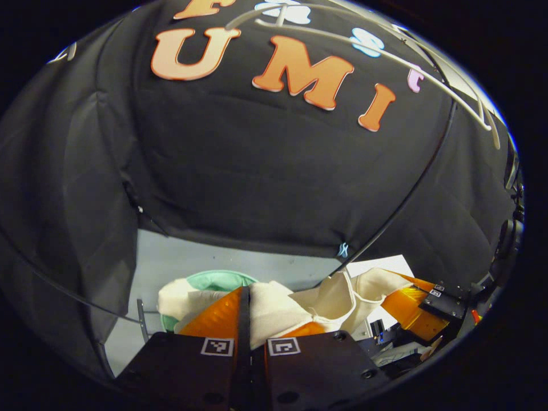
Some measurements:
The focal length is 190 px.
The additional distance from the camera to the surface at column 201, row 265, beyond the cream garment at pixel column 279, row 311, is 78 centimetres.
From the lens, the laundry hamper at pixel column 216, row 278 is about 54 centimetres away.
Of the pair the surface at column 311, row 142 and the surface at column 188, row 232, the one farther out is the surface at column 188, row 232.
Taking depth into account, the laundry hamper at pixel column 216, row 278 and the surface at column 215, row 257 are 45 centimetres apart.
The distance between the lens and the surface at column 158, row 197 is 81 centimetres.
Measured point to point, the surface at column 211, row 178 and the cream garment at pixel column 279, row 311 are 76 centimetres apart.
